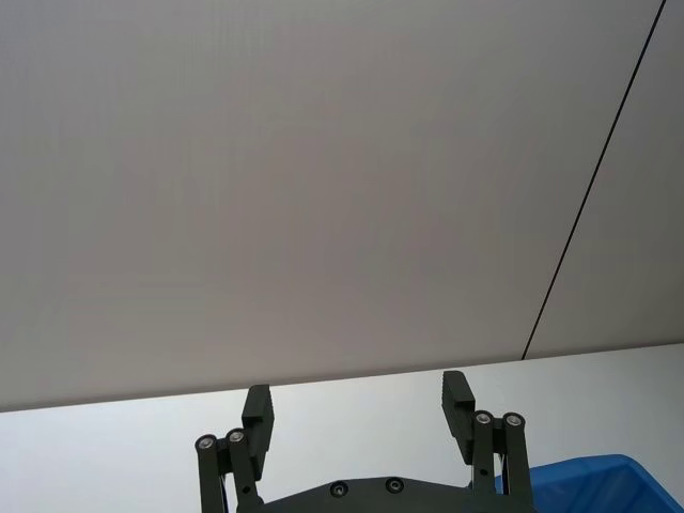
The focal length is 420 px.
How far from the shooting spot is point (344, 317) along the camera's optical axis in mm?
473

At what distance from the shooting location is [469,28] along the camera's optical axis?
0.370 meters

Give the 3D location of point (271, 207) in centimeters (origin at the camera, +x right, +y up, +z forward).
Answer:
(-6.7, 4.0, 39.2)

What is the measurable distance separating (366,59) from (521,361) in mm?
447

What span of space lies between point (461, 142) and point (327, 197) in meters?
0.144

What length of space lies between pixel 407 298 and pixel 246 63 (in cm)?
29.6

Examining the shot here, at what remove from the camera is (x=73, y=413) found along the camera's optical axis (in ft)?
1.321

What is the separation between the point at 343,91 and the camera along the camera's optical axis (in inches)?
14.31

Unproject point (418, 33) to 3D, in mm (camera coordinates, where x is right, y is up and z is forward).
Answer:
(64, 187, 360)

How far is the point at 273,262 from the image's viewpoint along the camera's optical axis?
41.7 cm

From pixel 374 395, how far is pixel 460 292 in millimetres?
158

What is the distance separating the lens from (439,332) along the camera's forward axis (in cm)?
52.5

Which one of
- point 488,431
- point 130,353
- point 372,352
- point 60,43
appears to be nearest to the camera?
point 488,431

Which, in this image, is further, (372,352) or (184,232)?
(372,352)

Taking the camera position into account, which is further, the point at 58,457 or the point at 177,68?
the point at 58,457

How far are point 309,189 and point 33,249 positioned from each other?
0.238 meters

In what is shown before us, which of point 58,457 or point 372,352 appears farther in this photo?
point 372,352

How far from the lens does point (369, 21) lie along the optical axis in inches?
13.57

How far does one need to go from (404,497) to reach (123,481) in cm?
33.2

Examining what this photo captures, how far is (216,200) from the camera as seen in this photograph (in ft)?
1.228

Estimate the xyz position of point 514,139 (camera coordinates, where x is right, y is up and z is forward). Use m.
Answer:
(0.176, 0.115, 0.432)

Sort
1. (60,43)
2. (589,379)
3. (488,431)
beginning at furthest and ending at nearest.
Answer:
(589,379)
(60,43)
(488,431)

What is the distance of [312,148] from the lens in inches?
14.88
